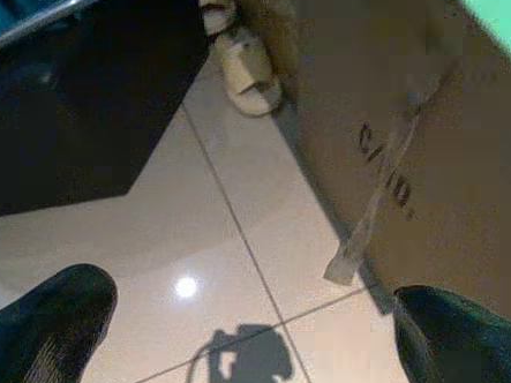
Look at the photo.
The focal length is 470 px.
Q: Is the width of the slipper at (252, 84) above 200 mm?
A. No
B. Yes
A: A
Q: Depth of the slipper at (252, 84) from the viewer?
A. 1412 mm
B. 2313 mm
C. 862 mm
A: C
